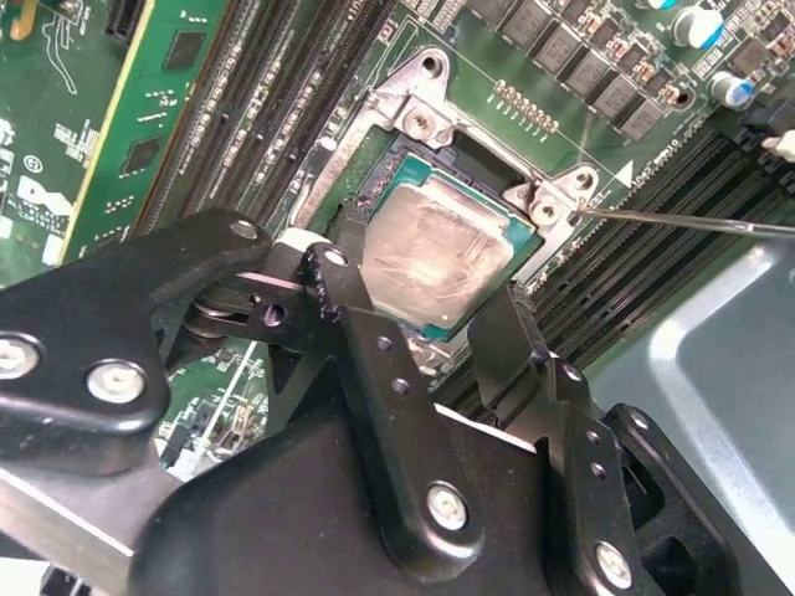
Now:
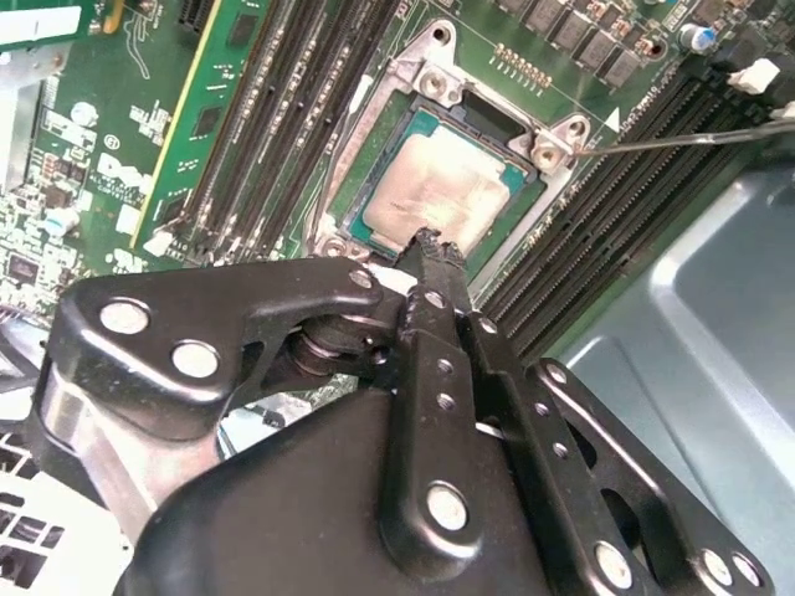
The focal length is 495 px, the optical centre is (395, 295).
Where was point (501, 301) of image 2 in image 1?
hidden
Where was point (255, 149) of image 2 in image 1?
[206, 183]
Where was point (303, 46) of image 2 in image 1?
[265, 68]
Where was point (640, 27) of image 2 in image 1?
[666, 72]
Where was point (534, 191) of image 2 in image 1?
[530, 247]
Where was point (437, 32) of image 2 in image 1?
[428, 62]
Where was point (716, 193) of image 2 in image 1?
[733, 256]
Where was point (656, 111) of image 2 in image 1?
[676, 168]
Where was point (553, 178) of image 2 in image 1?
[552, 233]
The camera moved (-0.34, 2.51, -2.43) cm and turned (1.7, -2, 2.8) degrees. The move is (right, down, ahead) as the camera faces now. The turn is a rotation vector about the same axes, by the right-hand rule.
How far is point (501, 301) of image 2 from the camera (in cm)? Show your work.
Match in image 1: hidden, so can't triangulate
Estimated depth: about 20.8 cm
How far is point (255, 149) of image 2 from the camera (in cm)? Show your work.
Match in image 1: (206, 183)
Lens distortion: small
Without the rotation = (206, 183) rotated by (-1.7, 2, -2.8) degrees = (222, 208)
Shift in y = 208 - 149 = 59 px
Pixels from centre = 208 - 295 = -87 px
Depth = (focal length * move down - pixels from centre * move ahead) / shift = (495 * 2.51 - (-87) * (-2.43)) / 59 = (1242.45 - 211.41) / 59 = 1031.04 / 59 = 17.5 cm
